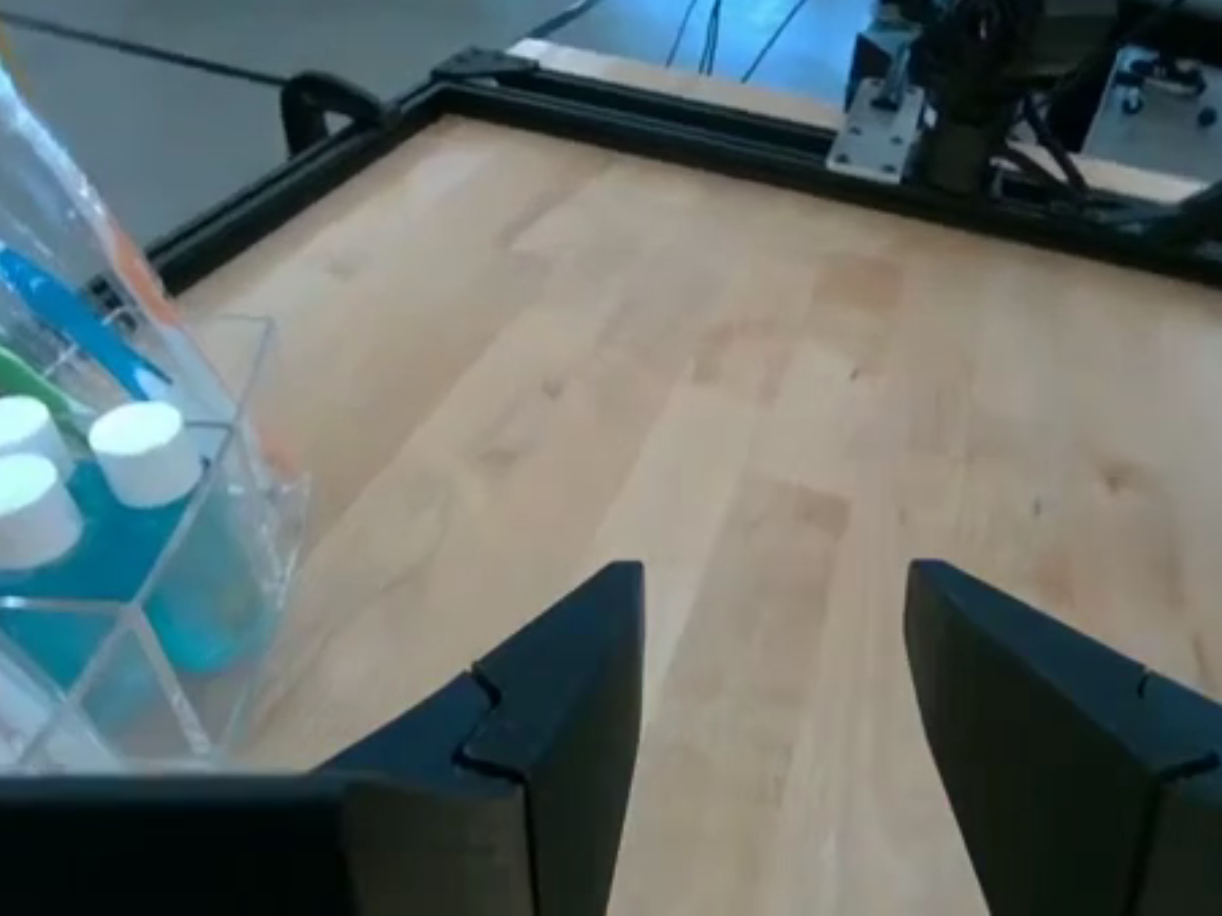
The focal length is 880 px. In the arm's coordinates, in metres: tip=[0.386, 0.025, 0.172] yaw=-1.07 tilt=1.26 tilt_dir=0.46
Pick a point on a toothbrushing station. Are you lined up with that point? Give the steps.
Toothbrushing station: pixel (23, 527)
Going straight down, the gripper lands: below the picture
Offset right in the picture ≈ -0.161 m
Offset up in the picture ≈ 0.077 m
Picture right, in the arm's axes = (cos(yaw), sin(yaw)) = (cos(-1.07), sin(-1.07)) = (0.480, -0.877)
Picture up, in the arm's axes = (-sin(yaw), cos(yaw)) = (0.877, 0.480)
Move = offset right × picture right + offset up × picture up = -0.161 × (0.480, -0.877) + 0.077 × (0.877, 0.480) = (-0.010, 0.178) m
New position = tip + move = (0.386, 0.025) + (-0.010, 0.178) = (0.376, 0.203) m
Distance to move = √((-0.010)² + 0.178²) = 0.178 m
Lined up (within 0.02 m)? 0.178 ≥ 0.02, so no
